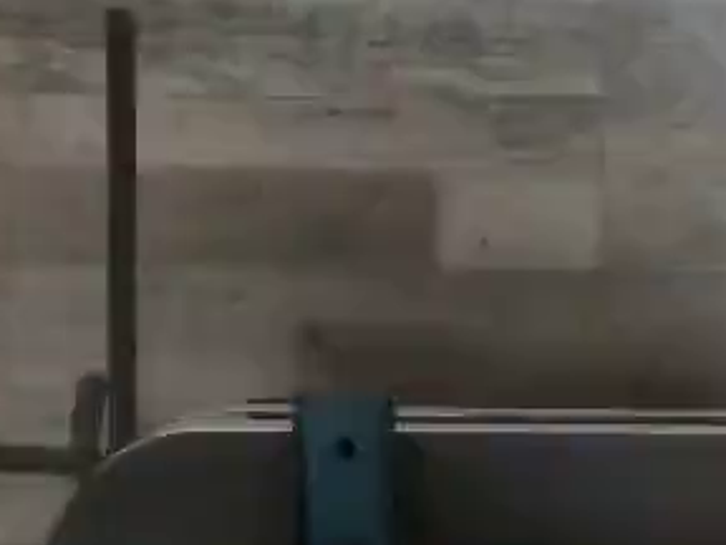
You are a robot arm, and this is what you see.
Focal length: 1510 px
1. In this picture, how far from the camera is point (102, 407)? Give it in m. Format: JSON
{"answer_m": 1.021}
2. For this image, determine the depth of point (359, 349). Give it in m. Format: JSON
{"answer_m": 0.999}
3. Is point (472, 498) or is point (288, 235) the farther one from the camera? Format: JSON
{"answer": "point (288, 235)"}
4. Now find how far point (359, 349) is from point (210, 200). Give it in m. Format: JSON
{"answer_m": 0.138}
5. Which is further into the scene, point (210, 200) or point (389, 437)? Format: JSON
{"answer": "point (210, 200)"}
